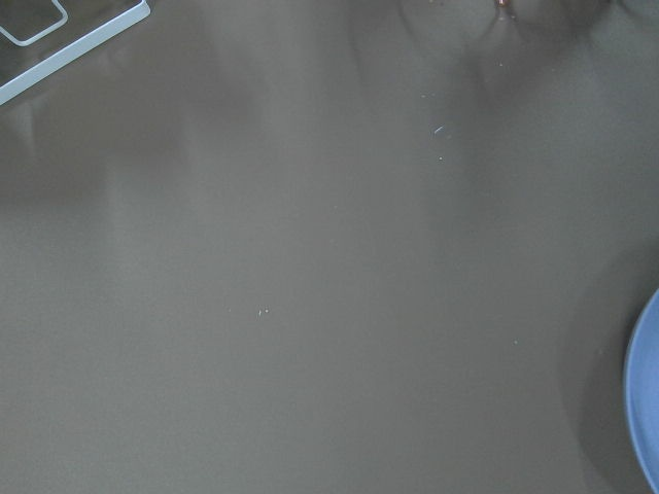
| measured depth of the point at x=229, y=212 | 34.9 centimeters |
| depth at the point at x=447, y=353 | 33.5 centimeters |
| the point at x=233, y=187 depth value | 35.2 centimeters |
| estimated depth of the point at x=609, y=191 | 35.9 centimeters |
